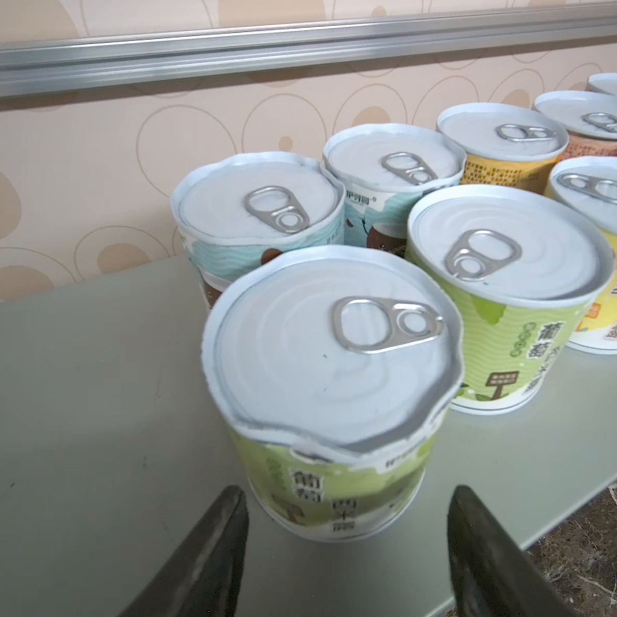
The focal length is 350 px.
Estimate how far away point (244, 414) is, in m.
0.080
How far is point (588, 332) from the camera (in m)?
0.165
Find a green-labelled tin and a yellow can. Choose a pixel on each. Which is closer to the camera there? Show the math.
Green-labelled tin: at (520, 260), depth ≈ 12.5 cm
Yellow can: at (513, 142), depth ≈ 20.0 cm
Compare the depths: 12.5 < 20.0
Closer to the camera: green-labelled tin
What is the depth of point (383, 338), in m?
0.097
